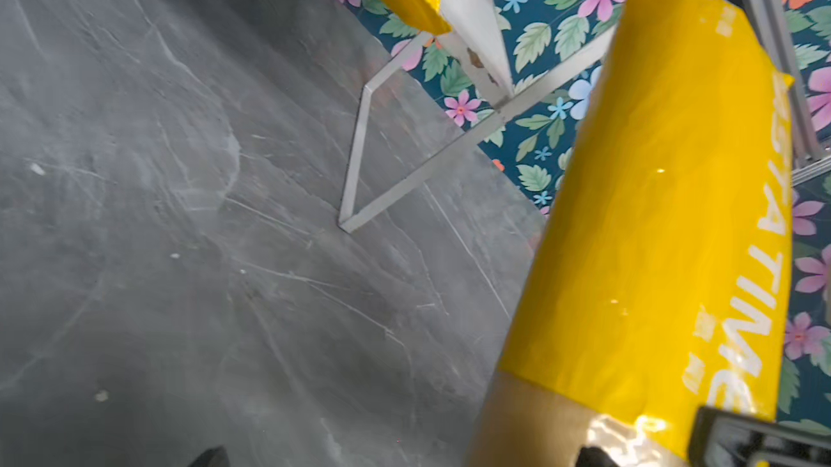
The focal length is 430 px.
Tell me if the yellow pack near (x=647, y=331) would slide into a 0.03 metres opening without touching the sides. no
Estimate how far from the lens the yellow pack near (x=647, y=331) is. approx. 114 millimetres
